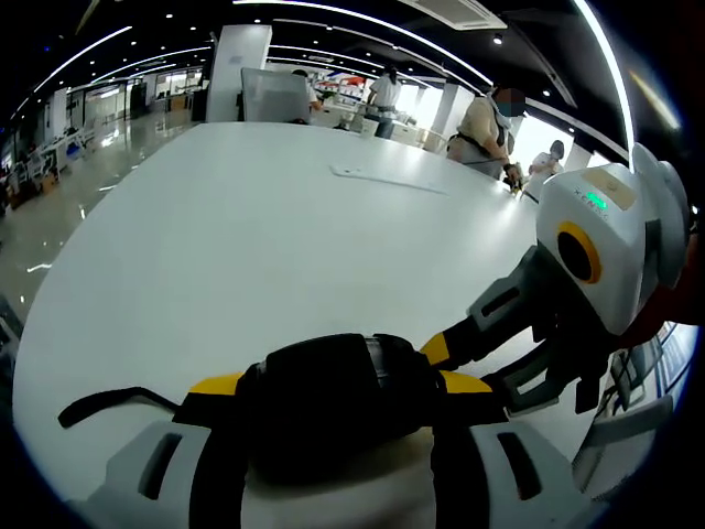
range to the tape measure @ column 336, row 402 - 6.8 cm
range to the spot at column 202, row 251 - 20.6 cm
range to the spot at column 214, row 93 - 261.1 cm
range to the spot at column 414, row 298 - 23.5 cm
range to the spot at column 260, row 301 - 18.4 cm
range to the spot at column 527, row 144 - 341.7 cm
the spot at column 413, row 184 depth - 52.0 cm
